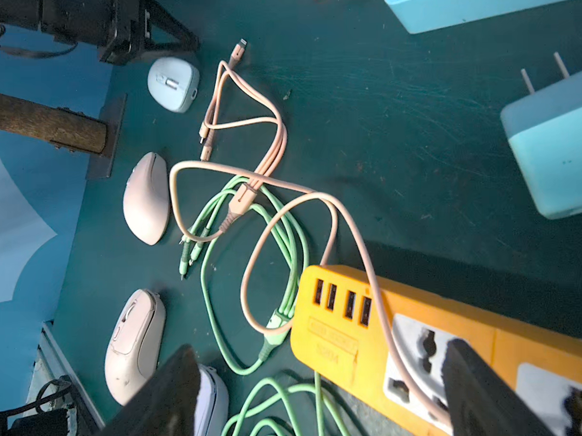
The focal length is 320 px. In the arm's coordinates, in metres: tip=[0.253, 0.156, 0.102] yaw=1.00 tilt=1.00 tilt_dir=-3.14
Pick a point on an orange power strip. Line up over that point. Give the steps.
Orange power strip: pixel (525, 361)
Where the gripper would land: (412, 343)
Error right in the image: about 0.042 m
Error up in the image: about -0.001 m
Image right, in the arm's axes = (cos(yaw), sin(yaw)) = (cos(1.00), sin(1.00)) = (0.540, 0.841)
Image up, in the arm's axes = (-sin(yaw), cos(yaw)) = (-0.841, 0.540)
Move = error right * image right + error up * image up = 0.042 * (0.540, 0.841) + (-0.001) * (-0.841, 0.540) = (0.024, 0.035) m
Target = tip + move = (0.253, 0.156) + (0.024, 0.035) = (0.277, 0.191) m
Length of the move = sqrt(0.024^2 + 0.035^2) = 0.042 m
Lined up already (within 0.02 m)? 0.042 >= 0.02, so no
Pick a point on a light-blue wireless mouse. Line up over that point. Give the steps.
Light-blue wireless mouse: pixel (173, 84)
Where the gripper would land: (412, 343)
Error right in the image: about -0.278 m
Error up in the image: about 0.244 m
Image right, in the arm's axes = (cos(yaw), sin(yaw)) = (cos(1.00), sin(1.00)) = (0.540, 0.841)
Image up, in the arm's axes = (-sin(yaw), cos(yaw)) = (-0.841, 0.540)
Move = error right * image right + error up * image up = -0.278 * (0.540, 0.841) + 0.244 * (-0.841, 0.540) = (-0.355, -0.102) m
Target = tip + move = (0.253, 0.156) + (-0.355, -0.102) = (-0.102, 0.054) m
Length of the move = sqrt((-0.355)^2 + (-0.102)^2) = 0.369 m
Lined up already (within 0.02 m)? 0.369 >= 0.02, so no
